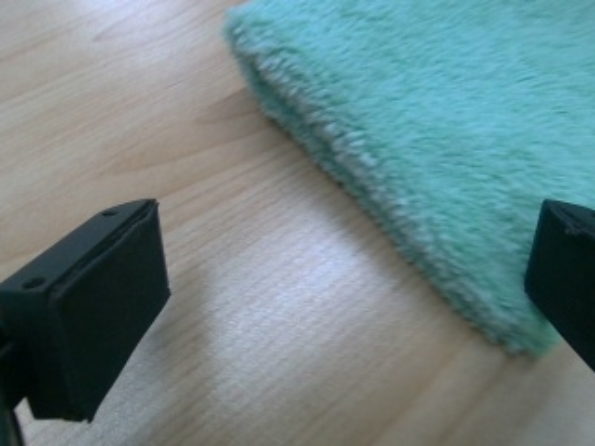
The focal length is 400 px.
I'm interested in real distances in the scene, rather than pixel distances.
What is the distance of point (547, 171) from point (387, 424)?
0.231 feet

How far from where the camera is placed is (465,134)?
0.332 feet

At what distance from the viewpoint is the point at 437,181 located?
97mm

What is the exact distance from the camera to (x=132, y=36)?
0.495 feet

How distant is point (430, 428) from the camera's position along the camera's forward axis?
0.310 ft

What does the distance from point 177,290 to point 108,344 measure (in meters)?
0.039

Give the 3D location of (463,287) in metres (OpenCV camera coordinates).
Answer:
(0.040, 0.016, 0.095)

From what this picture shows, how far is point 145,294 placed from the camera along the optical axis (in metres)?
0.083

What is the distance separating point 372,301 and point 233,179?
5.5cm

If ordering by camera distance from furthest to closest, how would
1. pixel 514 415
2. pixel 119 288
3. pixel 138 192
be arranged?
1. pixel 138 192
2. pixel 514 415
3. pixel 119 288

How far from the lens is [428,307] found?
0.107m

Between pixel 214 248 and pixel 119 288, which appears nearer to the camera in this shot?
pixel 119 288

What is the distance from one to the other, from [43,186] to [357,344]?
103 mm

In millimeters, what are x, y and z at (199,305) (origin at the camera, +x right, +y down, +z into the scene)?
(-26, 22, 108)

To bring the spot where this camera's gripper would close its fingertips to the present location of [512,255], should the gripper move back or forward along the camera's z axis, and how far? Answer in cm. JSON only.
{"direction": "back", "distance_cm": 2.6}

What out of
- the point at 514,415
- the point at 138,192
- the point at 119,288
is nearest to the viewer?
the point at 119,288

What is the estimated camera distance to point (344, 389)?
0.099 m

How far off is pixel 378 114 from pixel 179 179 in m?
0.063

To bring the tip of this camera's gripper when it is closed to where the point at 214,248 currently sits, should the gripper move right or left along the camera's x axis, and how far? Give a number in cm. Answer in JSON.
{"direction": "left", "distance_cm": 4.0}

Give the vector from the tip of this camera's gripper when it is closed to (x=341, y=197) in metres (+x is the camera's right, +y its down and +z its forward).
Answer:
(-0.004, -0.014, 0.010)

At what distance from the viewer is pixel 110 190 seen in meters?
0.123

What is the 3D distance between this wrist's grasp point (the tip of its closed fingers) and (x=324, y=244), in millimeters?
10

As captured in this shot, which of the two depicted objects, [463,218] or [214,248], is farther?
[214,248]

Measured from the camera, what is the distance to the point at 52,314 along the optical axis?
0.196 ft

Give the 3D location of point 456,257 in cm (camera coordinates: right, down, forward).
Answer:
(3.6, 0.8, 8.8)

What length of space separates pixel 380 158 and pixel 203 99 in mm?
69
